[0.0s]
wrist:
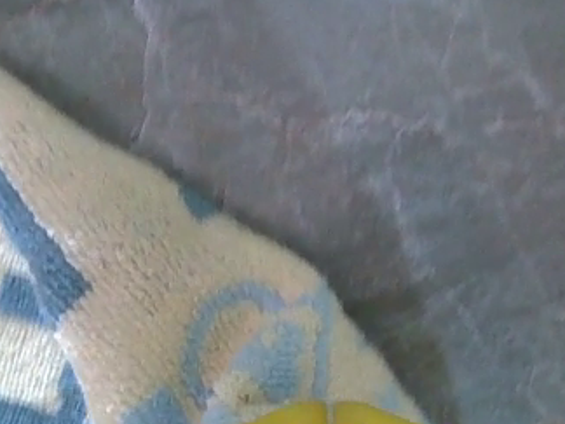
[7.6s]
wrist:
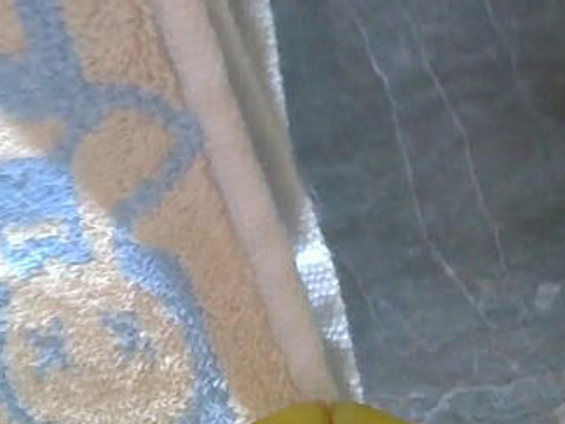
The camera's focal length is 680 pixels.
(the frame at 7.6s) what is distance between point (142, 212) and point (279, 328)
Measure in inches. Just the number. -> 1.1
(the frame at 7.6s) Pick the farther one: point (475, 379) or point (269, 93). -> point (475, 379)
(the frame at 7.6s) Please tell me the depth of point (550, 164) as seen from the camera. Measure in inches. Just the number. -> 4.0
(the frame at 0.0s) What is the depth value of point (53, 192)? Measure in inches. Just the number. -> 5.3
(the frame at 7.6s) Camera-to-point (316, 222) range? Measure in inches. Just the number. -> 4.2
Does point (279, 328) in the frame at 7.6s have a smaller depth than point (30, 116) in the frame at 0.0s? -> yes
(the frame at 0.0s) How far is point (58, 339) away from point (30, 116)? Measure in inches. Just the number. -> 1.8
